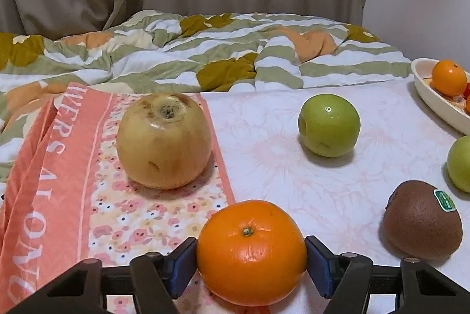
To carry the kiwi located at (423,223) over to the large orange located at (250,247), should the arm head toward the right side of the frame?
Answer:
No.
Which side of the kiwi located at (423,223) would you tap to send it away from the middle of the picture, left or right?
Answer:
Left.
